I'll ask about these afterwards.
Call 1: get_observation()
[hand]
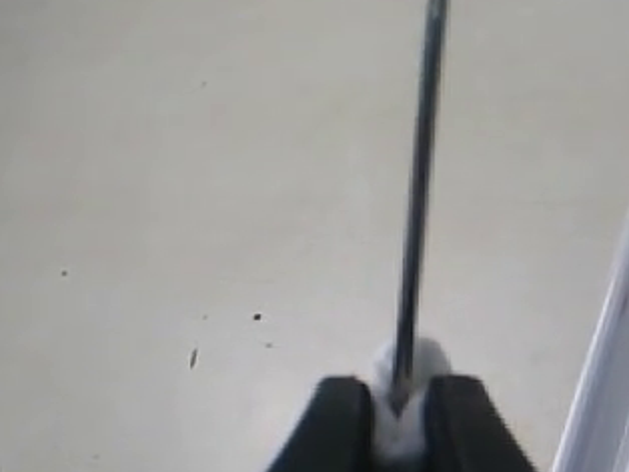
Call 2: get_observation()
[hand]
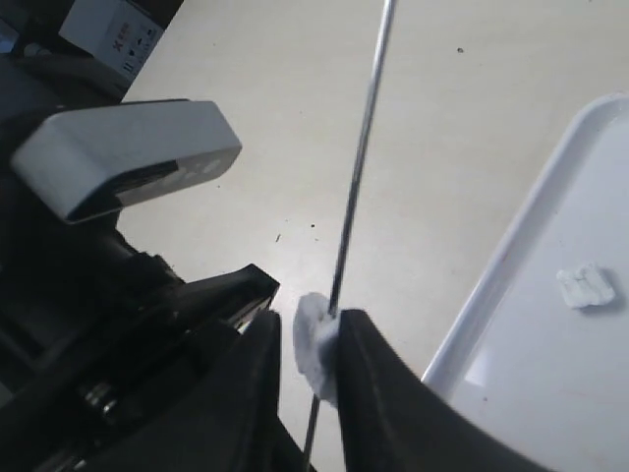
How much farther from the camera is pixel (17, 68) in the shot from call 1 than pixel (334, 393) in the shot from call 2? 61.3cm
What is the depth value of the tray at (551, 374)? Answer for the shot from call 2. 28.4cm
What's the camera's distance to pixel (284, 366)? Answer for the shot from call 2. 40.5cm
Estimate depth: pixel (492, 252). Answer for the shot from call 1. 36.2cm
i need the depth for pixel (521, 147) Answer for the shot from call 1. 36.9cm
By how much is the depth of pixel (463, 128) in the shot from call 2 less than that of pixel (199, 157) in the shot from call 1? 11.9cm
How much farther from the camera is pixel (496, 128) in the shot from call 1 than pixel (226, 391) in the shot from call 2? 30.2cm
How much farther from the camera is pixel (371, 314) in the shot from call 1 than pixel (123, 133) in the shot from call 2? 25.8cm
